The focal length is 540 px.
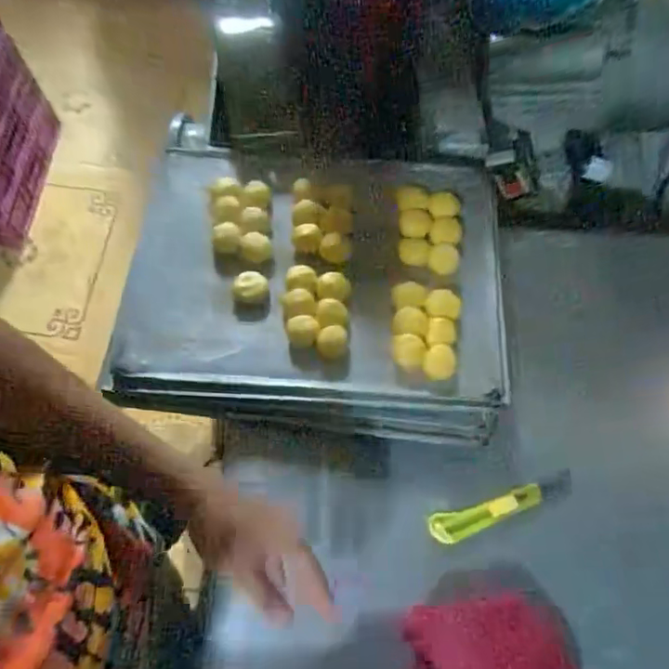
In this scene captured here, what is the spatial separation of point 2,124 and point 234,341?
1.232 m

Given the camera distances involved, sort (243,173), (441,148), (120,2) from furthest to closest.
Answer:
(120,2) > (441,148) > (243,173)

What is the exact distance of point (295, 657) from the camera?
1.813ft

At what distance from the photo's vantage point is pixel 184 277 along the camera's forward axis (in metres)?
0.666

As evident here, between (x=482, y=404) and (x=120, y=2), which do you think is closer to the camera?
(x=482, y=404)

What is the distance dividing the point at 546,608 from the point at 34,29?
187.4cm

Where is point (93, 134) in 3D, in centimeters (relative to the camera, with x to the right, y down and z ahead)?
(-79.3, -65.9, 178.3)

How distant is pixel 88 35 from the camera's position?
147.4 cm

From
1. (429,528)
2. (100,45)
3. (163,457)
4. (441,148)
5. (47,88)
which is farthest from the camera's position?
(47,88)

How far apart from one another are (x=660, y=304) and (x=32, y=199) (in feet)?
5.217

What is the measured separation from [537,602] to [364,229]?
465mm

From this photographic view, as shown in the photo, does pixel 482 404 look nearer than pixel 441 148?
Yes

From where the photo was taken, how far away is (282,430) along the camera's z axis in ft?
2.058

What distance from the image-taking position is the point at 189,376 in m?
0.620

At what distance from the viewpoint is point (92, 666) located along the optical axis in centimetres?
36.4

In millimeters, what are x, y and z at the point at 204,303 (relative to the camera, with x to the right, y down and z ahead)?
(-156, -37, 651)

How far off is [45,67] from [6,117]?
0.340 m

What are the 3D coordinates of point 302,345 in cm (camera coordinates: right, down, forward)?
(-3.8, 1.3, 63.6)

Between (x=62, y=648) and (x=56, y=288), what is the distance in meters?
1.487

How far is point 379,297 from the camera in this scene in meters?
0.654

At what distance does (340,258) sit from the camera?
2.198 ft

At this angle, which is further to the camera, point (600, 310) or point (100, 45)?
point (100, 45)

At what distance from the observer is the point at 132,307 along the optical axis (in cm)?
65.1
